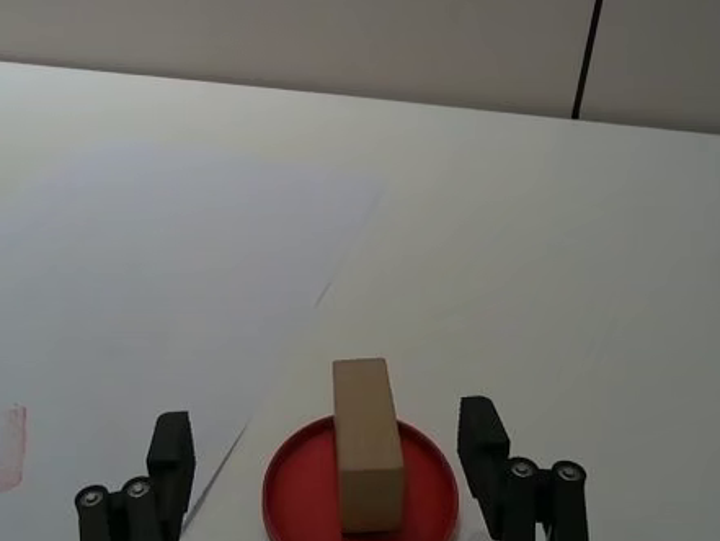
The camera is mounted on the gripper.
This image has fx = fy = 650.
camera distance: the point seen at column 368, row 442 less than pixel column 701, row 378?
yes
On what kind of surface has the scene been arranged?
A plain white tabletop
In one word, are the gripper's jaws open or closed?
Open
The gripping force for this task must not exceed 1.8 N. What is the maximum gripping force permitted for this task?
The maximum permitted gripping force is 1.8 N.
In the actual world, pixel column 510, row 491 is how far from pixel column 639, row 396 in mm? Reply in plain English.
The 3D distance between pixel column 510, row 491 and pixel column 639, row 396 comes to 133 millimeters.
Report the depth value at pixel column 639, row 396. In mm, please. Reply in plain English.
Relative to the camera, pixel column 639, row 396 sits at a depth of 263 millimeters.
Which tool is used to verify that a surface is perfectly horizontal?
A spirit level
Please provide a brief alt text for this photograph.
A wooden block rests on a round red dish between two black gripper fingers above a white surface.
